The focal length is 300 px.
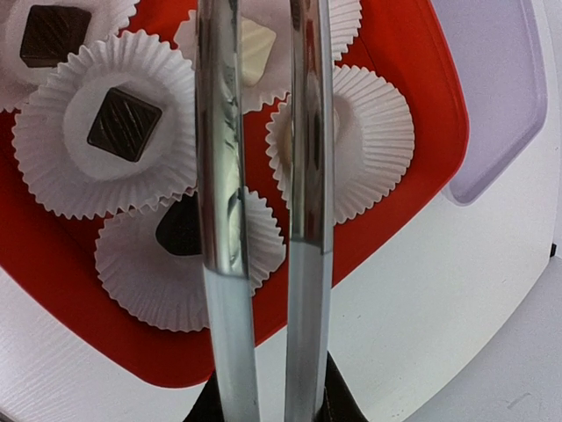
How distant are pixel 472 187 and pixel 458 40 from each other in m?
0.12

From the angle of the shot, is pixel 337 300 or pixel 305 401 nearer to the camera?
pixel 305 401

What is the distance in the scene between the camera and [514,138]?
230mm

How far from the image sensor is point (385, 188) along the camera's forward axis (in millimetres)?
143

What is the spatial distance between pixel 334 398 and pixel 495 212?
290 millimetres

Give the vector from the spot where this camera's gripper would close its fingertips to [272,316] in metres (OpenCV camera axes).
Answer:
(0.000, -0.009, 0.026)

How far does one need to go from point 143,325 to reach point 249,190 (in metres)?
0.08

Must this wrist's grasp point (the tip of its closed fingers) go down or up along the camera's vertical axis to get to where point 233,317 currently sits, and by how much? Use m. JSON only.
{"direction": "up", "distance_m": 0.032}

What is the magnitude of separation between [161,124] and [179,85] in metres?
0.02

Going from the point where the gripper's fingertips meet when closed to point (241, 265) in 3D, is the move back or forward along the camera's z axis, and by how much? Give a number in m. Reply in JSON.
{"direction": "back", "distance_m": 0.041}

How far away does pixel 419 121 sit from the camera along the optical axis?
140mm

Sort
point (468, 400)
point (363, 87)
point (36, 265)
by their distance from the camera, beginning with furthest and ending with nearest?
point (468, 400), point (363, 87), point (36, 265)

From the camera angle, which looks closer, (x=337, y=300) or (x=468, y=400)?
(x=337, y=300)

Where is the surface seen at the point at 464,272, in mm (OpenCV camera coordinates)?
(195, 62, 263)

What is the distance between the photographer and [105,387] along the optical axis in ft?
0.52

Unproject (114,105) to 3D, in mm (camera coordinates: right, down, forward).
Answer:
(-63, -41, 102)

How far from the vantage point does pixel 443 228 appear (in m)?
0.23

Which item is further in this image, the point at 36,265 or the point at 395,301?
the point at 395,301

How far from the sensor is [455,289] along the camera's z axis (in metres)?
0.27

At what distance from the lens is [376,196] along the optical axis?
142 millimetres

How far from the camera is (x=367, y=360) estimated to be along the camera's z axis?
24.6 cm

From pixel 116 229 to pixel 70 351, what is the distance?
101 mm

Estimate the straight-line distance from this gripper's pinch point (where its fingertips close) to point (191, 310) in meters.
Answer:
0.06

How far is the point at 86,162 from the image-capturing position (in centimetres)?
11.0

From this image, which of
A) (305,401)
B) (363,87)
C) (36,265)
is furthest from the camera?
(363,87)

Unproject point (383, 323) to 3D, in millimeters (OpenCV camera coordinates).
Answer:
(92, 95, 234)

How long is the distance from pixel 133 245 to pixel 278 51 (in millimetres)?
109
